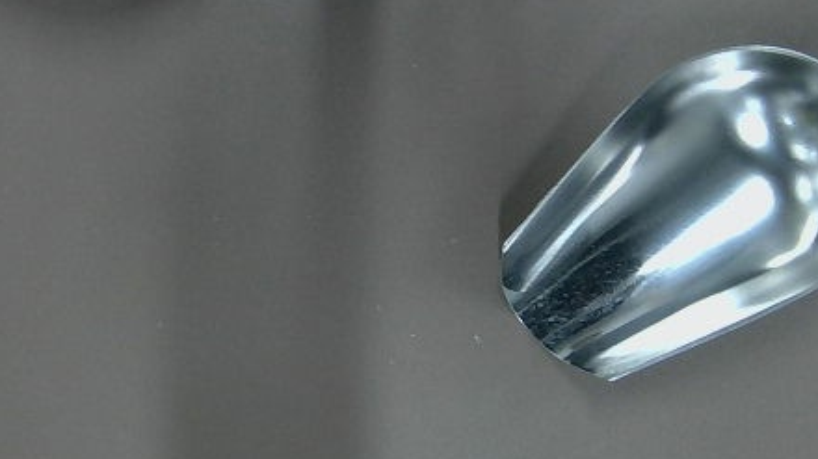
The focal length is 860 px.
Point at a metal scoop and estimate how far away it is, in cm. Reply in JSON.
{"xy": [692, 212], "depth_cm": 33.5}
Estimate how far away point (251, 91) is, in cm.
38.1
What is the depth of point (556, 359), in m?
0.363
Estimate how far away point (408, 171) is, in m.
0.372
